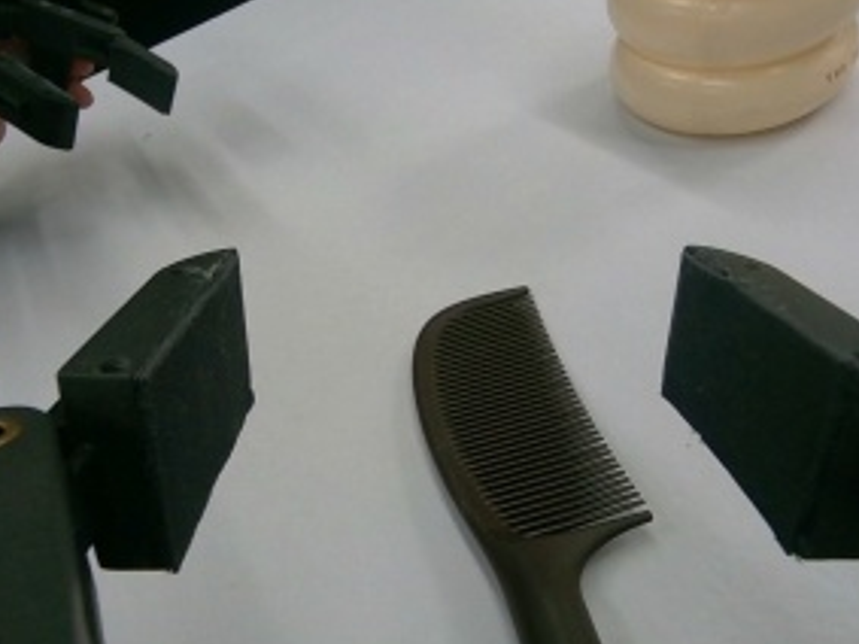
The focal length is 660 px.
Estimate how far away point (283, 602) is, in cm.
19.3
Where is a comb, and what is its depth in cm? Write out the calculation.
Location: (529, 429)
Edge pixels: (463, 519), (609, 450)
Apparent size = √((609 - 463)² + (519 - 450)²) = 161 px
Physical size ≈ 4.9 cm
Distance from the camera = focal length · physical size / apparent size = 660 · 4.9 / 161 = 20.1 cm
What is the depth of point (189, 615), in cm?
19.8
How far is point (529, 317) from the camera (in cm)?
24.2
